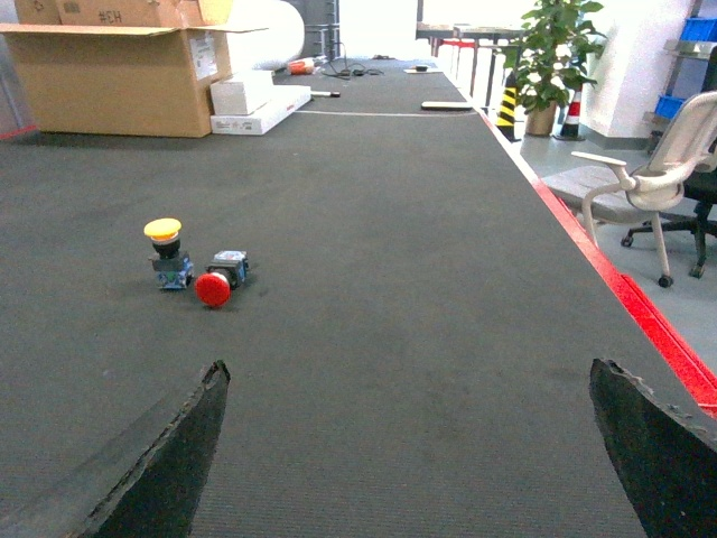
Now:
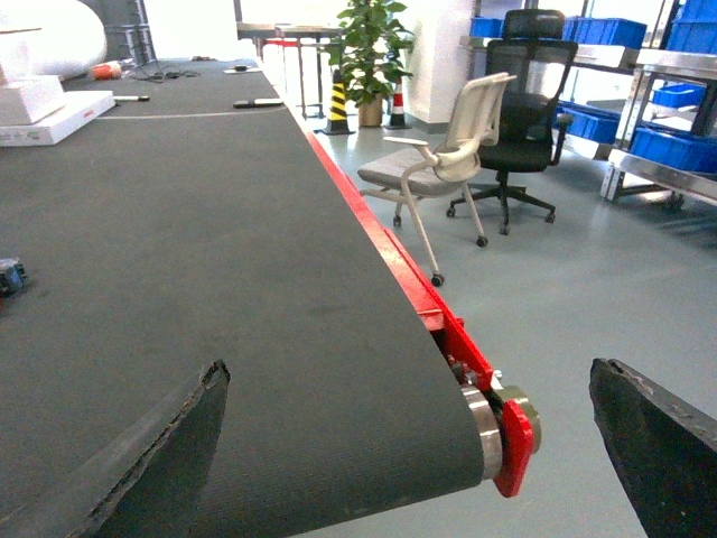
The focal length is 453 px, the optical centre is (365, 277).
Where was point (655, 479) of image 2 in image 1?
on the gripper
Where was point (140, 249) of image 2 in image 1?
[349, 257]
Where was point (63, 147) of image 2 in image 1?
[269, 138]
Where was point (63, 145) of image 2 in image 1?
[269, 135]
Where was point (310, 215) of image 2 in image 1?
[525, 243]
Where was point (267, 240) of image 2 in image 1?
[480, 267]
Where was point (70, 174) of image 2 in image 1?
[276, 166]
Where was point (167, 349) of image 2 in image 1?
[391, 387]
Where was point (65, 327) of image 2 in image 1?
[286, 337]
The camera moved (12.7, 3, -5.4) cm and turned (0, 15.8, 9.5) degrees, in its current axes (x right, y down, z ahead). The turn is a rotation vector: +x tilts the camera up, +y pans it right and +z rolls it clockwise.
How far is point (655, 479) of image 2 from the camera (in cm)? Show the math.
Match in image 1: it moves with the camera, so can't triangulate
Estimated depth ≈ 8.0 cm
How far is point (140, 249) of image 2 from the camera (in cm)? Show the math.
Match in image 1: (349, 257)
Lens distortion: small
With the camera's turn undone = (349, 257) rotated by (0, -15.8, -9.5) degrees = (217, 270)
Disparity in x = 217 - 140 = 77 px
Pixels from centre = 217 - 365 = -148 px
Depth = (focal length × move right - pixels from centre × move ahead) / disparity = (453 × 12.7 - (-148) × (-5.4)) / 77 = (5753.1 - 799.2) / 77 = 4953.9 / 77 = 64.3 cm
